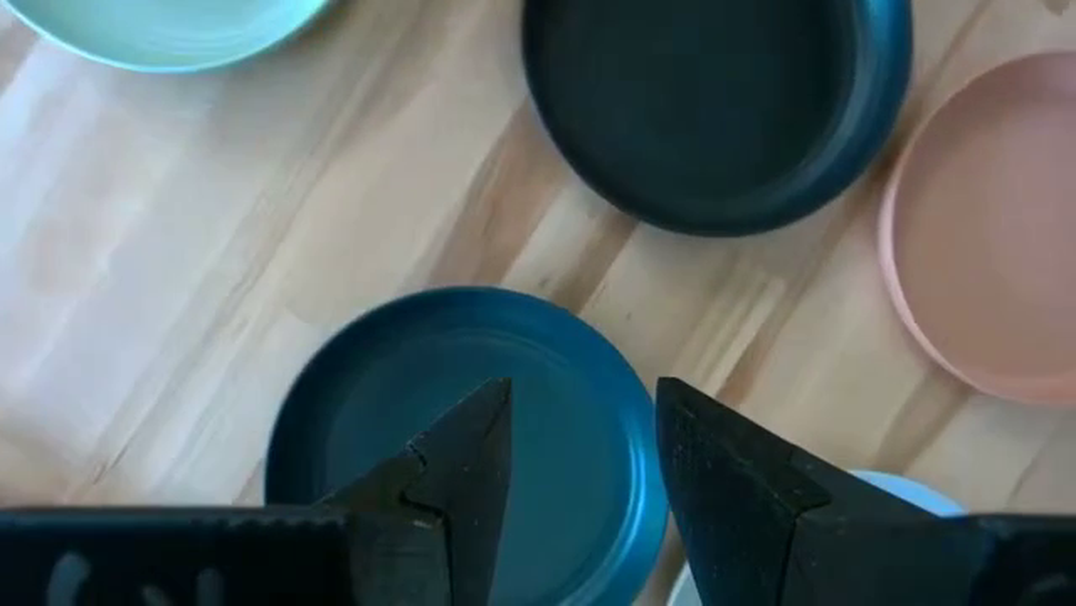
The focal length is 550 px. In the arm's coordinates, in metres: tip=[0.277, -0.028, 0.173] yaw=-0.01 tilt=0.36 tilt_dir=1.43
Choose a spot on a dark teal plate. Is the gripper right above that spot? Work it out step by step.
Dark teal plate: pixel (564, 438)
Spot straight below the gripper: (547, 348)
Error right in the image: about 0.008 m
Error up in the image: about -0.049 m
Image right, in the arm's axes = (cos(yaw), sin(yaw)) = (cos(-0.01), sin(-0.01)) = (1.000, -0.010)
Image up, in the arm's axes = (-sin(yaw), cos(yaw)) = (0.010, 1.000)
Move = error right * image right + error up * image up = 0.008 * (1.000, -0.010) + (-0.049) * (0.010, 1.000) = (0.008, -0.049) m
New position = tip + move = (0.277, -0.028) + (0.008, -0.049) = (0.285, -0.077) m
Length of the move = sqrt(0.008^2 + (-0.049)^2) = 0.050 m
Lined up (within 0.02 m)? 0.050 >= 0.02, so no
